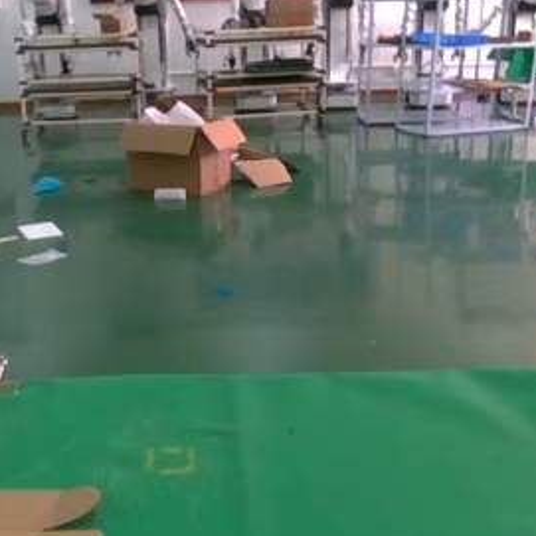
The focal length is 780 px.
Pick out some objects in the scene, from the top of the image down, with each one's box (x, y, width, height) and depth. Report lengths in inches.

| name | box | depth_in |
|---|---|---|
| open brown cardboard box | [93, 10, 40, 26] | 265.6 |
| open brown cardboard box | [121, 119, 124, 77] | 172.8 |

